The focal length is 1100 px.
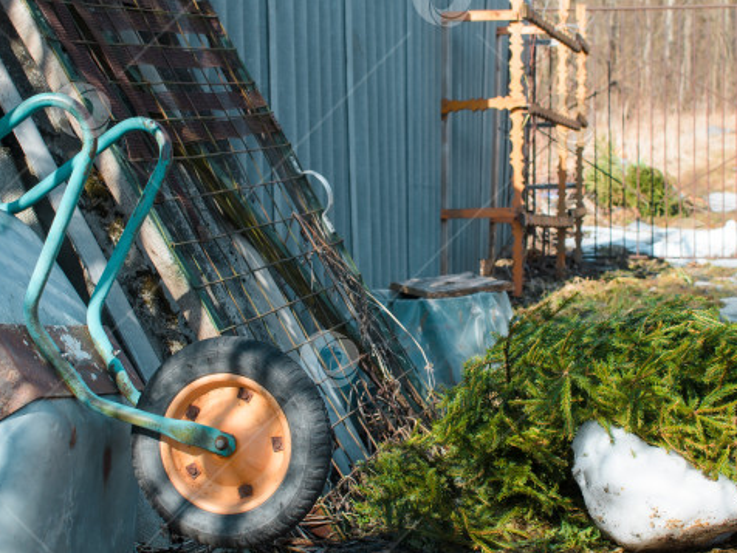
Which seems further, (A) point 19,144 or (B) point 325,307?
(B) point 325,307

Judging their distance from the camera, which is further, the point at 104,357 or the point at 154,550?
the point at 154,550

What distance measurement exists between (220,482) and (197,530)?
12cm

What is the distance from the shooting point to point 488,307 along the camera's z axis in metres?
5.15

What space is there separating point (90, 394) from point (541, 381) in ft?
5.05

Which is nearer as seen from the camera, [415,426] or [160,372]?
[160,372]

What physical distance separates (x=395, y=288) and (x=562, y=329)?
5.16 feet

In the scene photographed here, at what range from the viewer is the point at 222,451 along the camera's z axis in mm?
2497

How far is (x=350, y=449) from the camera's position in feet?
12.6

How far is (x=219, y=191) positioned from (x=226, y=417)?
4.44 feet

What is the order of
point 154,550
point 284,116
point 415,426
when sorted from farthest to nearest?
point 284,116 → point 415,426 → point 154,550

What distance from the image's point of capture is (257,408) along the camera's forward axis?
8.32ft

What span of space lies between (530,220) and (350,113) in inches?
127

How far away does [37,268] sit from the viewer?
245cm

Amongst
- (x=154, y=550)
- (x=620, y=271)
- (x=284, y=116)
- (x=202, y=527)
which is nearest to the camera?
(x=202, y=527)

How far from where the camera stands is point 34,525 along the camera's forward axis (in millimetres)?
2470

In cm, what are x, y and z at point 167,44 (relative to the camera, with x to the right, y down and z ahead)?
(-70, -81, 386)

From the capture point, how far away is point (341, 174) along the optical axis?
19.9ft

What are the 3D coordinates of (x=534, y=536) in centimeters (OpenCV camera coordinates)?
(53, 83, 350)

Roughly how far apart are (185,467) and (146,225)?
3.23 feet

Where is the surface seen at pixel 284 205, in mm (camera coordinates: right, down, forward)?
(-361, -306, 4748)

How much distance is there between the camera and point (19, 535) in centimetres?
244

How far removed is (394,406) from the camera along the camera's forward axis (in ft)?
13.4
